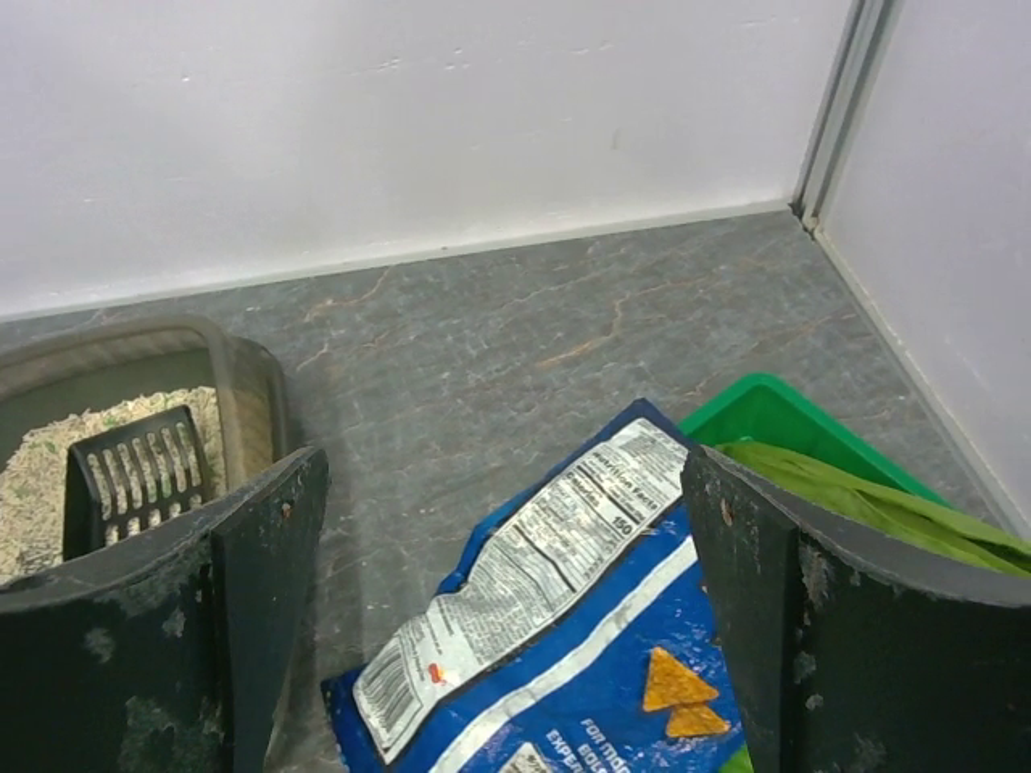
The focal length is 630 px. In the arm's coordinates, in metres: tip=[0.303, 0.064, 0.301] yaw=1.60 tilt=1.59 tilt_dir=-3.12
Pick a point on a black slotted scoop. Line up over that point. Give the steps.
Black slotted scoop: at (137, 474)
Going straight down, the gripper lands at: (552, 701)
Error right in the picture: about -0.316 m
Error up in the picture: about 0.187 m
Picture right, in the arm's axes = (cos(yaw), sin(yaw)) = (cos(1.60), sin(1.60)) = (-0.029, 1.000)
Picture up, in the arm's axes = (-sin(yaw), cos(yaw)) = (-1.000, -0.029)
Move = error right * picture right + error up * picture up = -0.316 * (-0.029, 1.000) + 0.187 * (-1.000, -0.029) = (-0.178, -0.321) m
Goal = tip + move = (0.303, 0.064) + (-0.178, -0.321) = (0.125, -0.257) m
Length of the move = sqrt((-0.178)^2 + (-0.321)^2) = 0.367 m
Already lined up (within 0.02 m)? 0.367 >= 0.02, so no
